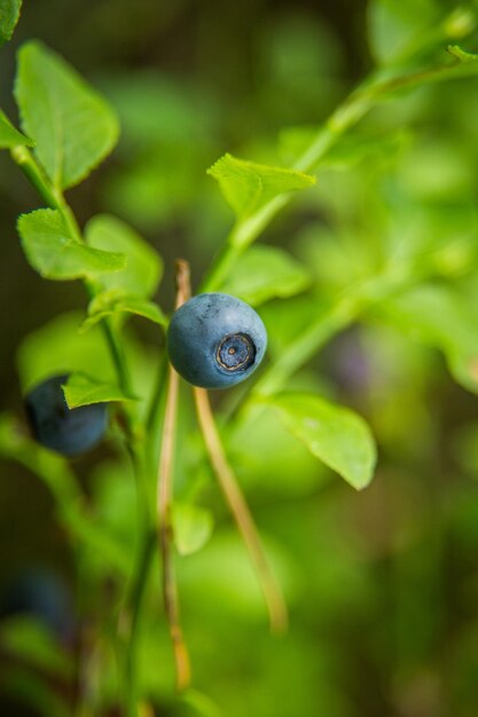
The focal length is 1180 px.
From the lens, the spot at pixel [280, 403] is about 10.8 cm away.
The blueberry near [216, 340] has a depth from the camera of 9.0 cm.
The actual distance between the blueberry near [216, 340] and the green leaf near [62, 116] is close to 3.0 cm.
The distance between the camera and the green leaf near [62, 116] comes out to 10.7 cm.
